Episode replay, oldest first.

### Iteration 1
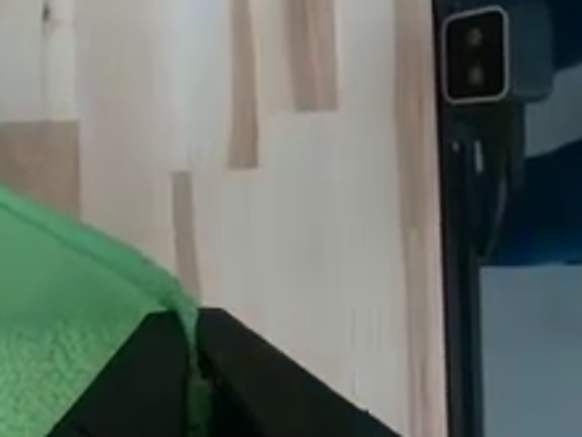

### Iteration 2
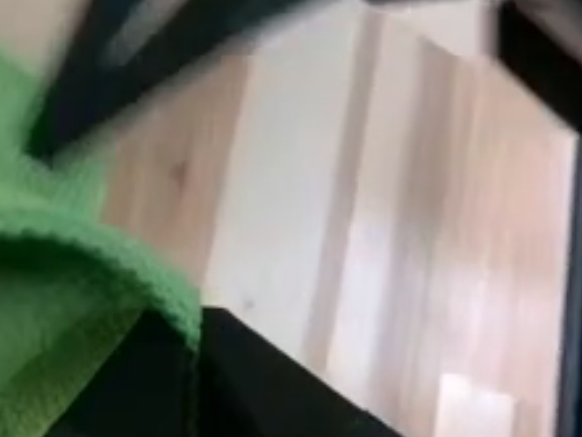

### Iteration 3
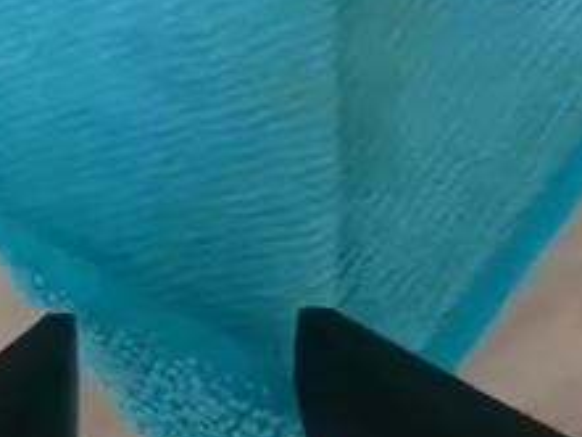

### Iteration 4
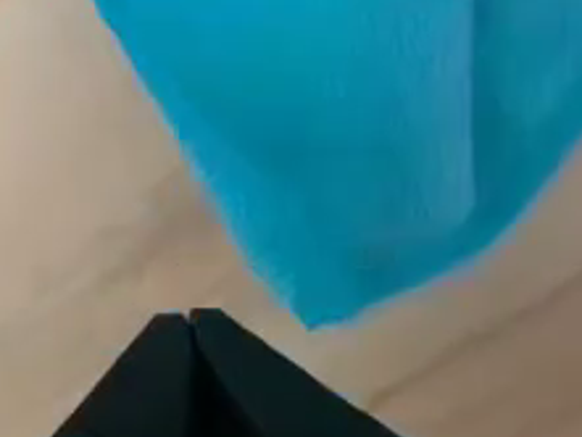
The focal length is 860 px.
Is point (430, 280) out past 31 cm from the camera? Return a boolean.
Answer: False
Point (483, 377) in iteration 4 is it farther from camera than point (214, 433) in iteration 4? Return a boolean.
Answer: True
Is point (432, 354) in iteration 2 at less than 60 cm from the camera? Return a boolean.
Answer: True
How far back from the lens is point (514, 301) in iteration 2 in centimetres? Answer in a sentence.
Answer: The camera's distance to point (514, 301) in iteration 2 comes out to 29.7 cm.
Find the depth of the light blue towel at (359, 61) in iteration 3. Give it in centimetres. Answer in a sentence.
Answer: Looking through the camera, the light blue towel at (359, 61) in iteration 3 is about 12.4 cm away.
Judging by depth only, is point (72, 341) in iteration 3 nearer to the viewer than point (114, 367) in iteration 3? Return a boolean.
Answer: True
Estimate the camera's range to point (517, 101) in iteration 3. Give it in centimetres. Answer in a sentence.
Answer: The camera's distance to point (517, 101) in iteration 3 comes out to 12.6 cm.
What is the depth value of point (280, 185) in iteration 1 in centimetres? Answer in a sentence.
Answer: Along the camera's viewing axis, point (280, 185) in iteration 1 is 42.9 cm out.
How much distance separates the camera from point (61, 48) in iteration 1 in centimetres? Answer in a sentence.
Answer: The photo places point (61, 48) in iteration 1 at a depth of 37.9 cm.
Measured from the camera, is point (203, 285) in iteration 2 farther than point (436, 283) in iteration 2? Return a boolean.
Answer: False
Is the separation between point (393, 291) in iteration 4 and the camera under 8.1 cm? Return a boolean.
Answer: False
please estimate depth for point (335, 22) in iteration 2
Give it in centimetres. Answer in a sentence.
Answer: The depth of point (335, 22) in iteration 2 is 26.2 cm.
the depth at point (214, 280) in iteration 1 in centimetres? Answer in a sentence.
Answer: Point (214, 280) in iteration 1 lies at roughly 41.6 cm from the camera.
